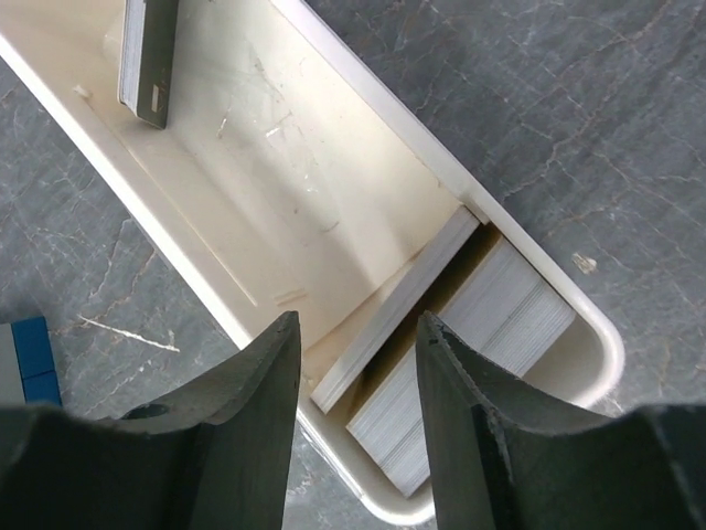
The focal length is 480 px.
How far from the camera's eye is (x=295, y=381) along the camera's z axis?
122mm

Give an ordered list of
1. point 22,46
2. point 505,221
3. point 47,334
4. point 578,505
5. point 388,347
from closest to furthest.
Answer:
point 578,505, point 505,221, point 388,347, point 22,46, point 47,334

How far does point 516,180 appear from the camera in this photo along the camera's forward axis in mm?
193

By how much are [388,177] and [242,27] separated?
0.100 m

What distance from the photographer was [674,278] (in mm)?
178

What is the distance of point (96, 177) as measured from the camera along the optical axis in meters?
0.260

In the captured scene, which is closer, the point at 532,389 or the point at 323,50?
the point at 532,389

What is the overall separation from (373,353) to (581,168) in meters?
0.110

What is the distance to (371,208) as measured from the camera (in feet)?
0.686

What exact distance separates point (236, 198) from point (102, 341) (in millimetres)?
120

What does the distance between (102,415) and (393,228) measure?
202 mm

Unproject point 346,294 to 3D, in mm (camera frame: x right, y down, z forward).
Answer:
(-3, 13, 215)

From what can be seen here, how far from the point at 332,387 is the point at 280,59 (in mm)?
147

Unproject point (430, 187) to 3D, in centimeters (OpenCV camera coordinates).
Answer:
(3.3, -3.3, 20.0)

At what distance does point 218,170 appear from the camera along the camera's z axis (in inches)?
9.08

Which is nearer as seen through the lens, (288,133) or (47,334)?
(288,133)

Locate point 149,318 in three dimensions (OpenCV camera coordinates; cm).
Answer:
(-10.9, 2.9, 25.7)

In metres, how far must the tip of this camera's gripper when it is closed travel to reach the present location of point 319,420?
0.042

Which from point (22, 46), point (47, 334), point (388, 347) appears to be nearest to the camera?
point (388, 347)

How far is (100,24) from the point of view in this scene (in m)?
0.237

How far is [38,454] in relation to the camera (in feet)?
0.109

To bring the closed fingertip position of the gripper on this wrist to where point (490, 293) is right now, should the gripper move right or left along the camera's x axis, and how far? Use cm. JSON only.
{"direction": "right", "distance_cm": 4.1}

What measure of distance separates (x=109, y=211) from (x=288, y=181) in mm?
109

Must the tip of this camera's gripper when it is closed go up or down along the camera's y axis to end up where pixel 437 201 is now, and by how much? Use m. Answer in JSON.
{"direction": "up", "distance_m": 0.044}

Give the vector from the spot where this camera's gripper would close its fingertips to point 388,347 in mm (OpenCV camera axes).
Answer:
(11, 12, 18)

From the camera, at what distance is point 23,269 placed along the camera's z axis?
282mm
